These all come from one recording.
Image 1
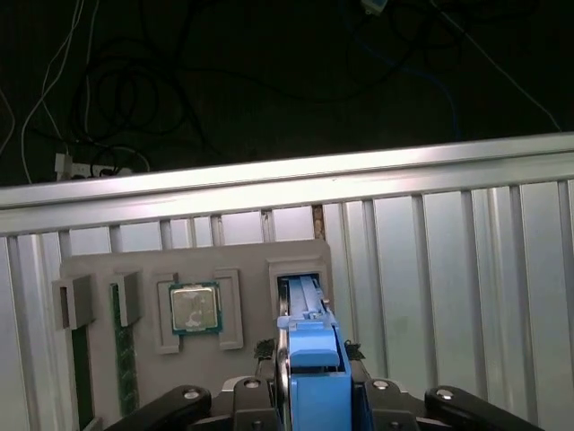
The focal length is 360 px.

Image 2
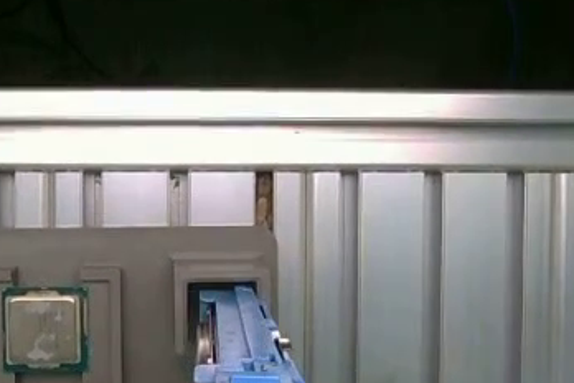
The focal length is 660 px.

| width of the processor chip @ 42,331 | 3.6 cm |
